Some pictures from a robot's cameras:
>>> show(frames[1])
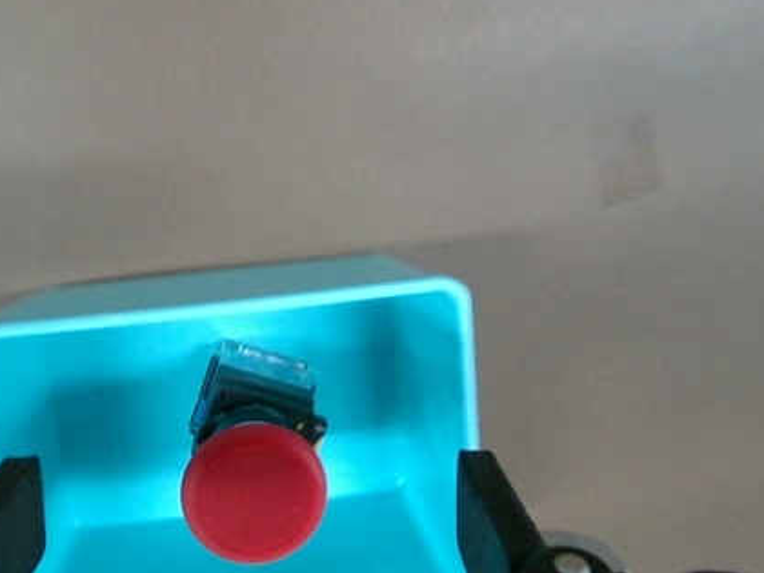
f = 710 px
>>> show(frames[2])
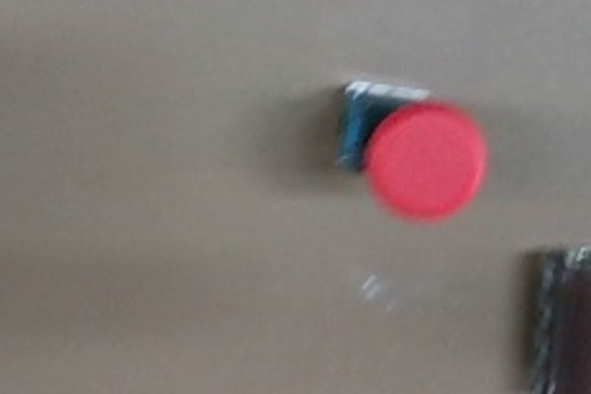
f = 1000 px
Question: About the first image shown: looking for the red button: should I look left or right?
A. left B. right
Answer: A.

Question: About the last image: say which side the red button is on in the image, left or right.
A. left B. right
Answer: B.

